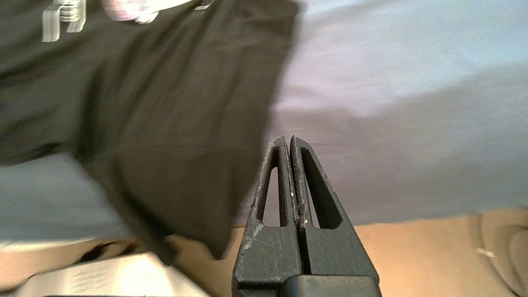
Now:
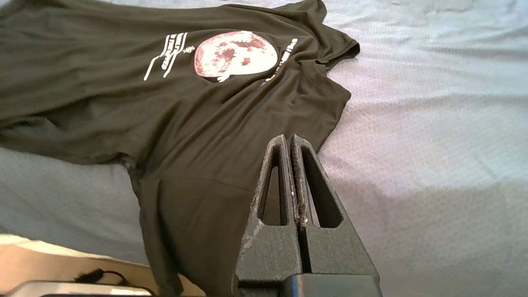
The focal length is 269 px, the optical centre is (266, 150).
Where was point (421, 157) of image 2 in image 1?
[393, 64]
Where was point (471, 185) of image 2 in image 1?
[448, 84]
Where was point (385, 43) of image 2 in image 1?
out of view
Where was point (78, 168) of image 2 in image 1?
[13, 168]
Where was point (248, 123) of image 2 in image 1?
[193, 68]
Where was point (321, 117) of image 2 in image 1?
[275, 42]
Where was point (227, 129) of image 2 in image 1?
[171, 81]
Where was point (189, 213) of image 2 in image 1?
[157, 185]
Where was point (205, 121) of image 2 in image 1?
[143, 78]
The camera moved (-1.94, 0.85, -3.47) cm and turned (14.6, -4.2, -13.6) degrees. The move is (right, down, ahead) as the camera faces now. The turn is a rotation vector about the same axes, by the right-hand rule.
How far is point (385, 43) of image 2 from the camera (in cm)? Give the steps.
Same point in image 1: out of view, so can't triangulate
Depth ≈ 46.8 cm
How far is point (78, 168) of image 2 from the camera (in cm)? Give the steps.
Same point in image 1: (13, 168)
Lens distortion: small
Corrected for the turn = (13, 168) rotated by (-14.6, 4.2, 13.6) degrees = (38, 179)
Disparity in x = 38 - 78 = -40 px
Pixels from centre = 38 - 266 = -228 px
Depth = (focal length · move right - pixels from centre · move ahead) / disparity = (269 · (-1.94) - (-228) · (-3.47)) / (-40) = (-521.86 - 791.16) / (-40) = -1313.02 / (-40) = 32.8 cm
